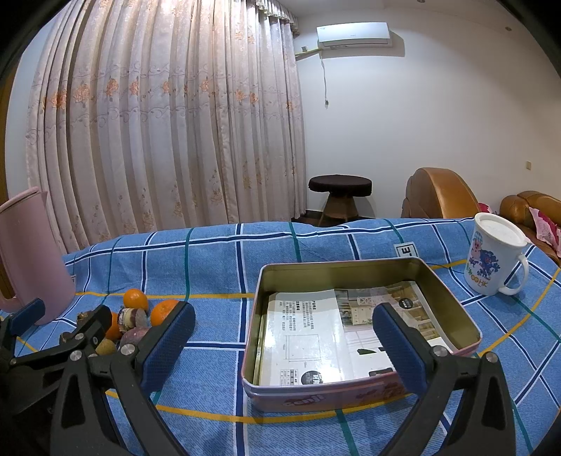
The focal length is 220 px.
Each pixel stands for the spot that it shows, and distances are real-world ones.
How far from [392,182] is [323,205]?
885 mm

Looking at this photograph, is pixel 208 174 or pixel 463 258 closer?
pixel 463 258

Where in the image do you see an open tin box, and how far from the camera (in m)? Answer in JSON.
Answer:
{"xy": [452, 309], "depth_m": 0.160}

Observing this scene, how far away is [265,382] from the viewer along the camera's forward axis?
156mm

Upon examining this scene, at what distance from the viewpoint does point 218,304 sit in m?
0.251

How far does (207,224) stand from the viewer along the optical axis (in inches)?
53.02

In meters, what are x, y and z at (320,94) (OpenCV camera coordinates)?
(0.435, -1.666, 2.004)

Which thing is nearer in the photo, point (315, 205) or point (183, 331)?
point (183, 331)

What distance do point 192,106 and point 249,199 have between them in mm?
841

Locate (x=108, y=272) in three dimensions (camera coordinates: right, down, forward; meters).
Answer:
(-0.293, 0.051, 0.273)

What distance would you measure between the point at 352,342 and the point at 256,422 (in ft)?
0.386

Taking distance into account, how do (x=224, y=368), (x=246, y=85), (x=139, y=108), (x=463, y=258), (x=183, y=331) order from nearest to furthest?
(x=183, y=331)
(x=224, y=368)
(x=463, y=258)
(x=139, y=108)
(x=246, y=85)

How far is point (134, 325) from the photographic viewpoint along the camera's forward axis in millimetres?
184

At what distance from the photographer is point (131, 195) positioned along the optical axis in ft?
2.768

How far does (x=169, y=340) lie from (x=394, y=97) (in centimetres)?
255.8

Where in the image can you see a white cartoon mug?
(494,260)

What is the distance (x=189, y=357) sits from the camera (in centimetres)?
17.8

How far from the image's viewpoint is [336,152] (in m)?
2.246

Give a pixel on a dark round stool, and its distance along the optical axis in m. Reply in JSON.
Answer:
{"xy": [339, 196], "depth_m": 1.929}

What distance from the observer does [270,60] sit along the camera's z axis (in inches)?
58.42
